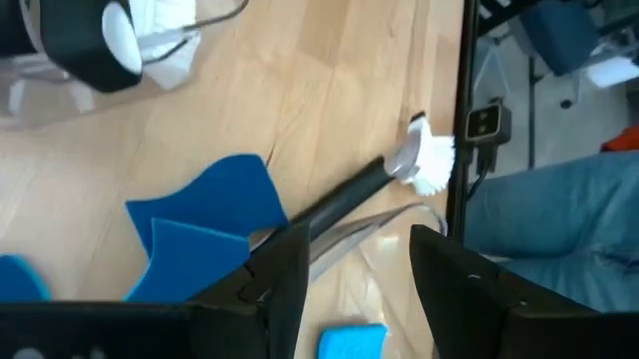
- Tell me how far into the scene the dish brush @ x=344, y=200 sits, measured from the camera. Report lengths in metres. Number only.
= 0.291
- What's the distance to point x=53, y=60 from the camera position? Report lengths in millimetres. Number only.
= 112
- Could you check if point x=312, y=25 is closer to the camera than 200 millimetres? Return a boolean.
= false
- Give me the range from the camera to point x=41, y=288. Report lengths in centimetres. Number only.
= 19.0
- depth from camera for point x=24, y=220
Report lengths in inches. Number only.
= 7.8
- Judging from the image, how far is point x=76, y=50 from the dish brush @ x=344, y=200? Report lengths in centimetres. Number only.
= 21.7
